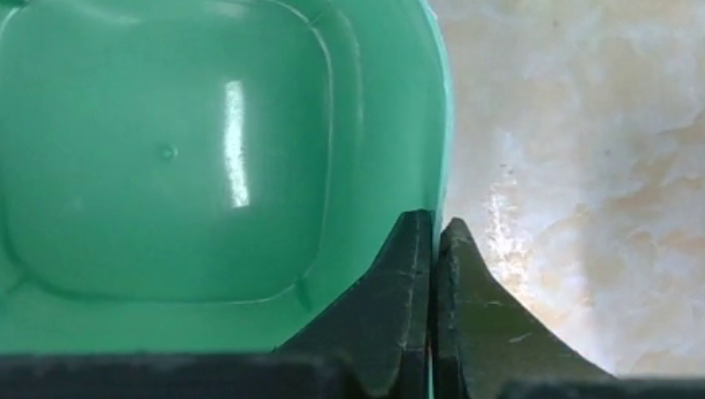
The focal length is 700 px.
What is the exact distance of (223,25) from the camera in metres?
0.244

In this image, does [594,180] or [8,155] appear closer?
[8,155]

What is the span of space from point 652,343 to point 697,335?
0.98 inches

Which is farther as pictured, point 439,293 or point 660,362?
point 660,362

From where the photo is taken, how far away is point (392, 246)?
0.406ft

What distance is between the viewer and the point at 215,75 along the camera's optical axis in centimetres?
24.8

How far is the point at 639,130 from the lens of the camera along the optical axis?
34.9 centimetres

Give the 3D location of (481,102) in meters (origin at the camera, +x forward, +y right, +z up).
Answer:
(0.360, 0.068, 0.051)

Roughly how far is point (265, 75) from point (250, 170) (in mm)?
35

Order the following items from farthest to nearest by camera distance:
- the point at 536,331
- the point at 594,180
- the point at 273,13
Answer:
the point at 594,180 → the point at 273,13 → the point at 536,331

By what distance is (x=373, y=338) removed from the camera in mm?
86

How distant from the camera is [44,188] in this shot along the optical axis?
0.842 ft

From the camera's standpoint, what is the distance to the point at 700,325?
36.9 cm

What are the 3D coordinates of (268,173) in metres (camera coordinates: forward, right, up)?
(0.258, -0.030, 0.010)

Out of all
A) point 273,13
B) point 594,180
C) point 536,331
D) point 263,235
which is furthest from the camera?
point 594,180

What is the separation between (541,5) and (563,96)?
0.158 feet

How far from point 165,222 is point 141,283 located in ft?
0.083

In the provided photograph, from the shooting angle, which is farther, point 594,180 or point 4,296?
point 594,180

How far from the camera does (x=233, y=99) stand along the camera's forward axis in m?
0.250

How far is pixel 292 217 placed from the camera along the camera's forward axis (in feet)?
0.862

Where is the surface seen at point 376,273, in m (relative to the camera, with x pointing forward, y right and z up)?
(0.111, 0.004, -0.011)

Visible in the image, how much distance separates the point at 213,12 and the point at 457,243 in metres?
0.153

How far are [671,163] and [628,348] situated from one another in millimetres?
106
